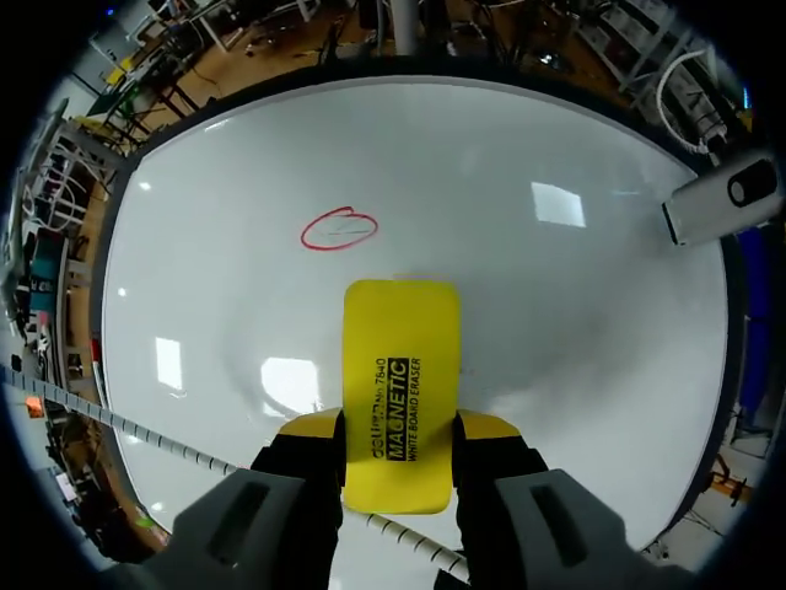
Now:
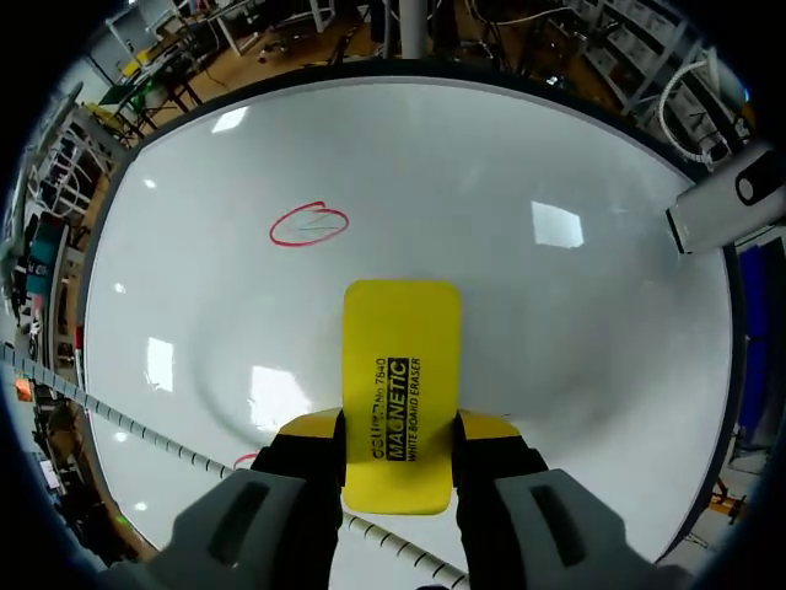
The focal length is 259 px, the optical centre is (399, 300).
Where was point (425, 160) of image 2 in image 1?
[440, 162]
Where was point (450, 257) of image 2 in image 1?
[469, 252]
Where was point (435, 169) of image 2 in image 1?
[449, 170]
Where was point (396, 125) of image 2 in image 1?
[408, 128]
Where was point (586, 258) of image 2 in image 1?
[585, 246]
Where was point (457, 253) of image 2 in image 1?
[475, 248]
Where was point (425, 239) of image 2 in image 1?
[447, 236]
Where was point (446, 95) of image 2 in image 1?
[451, 94]
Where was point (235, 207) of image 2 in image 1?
[259, 214]
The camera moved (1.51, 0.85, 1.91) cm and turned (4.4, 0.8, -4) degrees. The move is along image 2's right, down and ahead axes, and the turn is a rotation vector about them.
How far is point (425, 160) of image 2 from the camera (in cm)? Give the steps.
In image 1: (440, 162)
Lens distortion: too large to triangulate
Depth ≈ 14.7 cm
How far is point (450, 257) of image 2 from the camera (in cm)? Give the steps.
In image 1: (469, 252)
Lens distortion: small
With the camera's turn undone = (469, 252) rotated by (-4.4, -0.8, 4) degrees = (467, 277)
Parallax in y = 277 - 257 = 20 px
Pixels from centre = 277 - 300 = -23 px
Depth = (focal length · move down - pixels from centre · move ahead) / parallax = (259 · 0.85 - (-23) · 1.91) / 20 = (220.15 - (-43.93)) / 20 = 264.08 / 20 = 13.2 cm
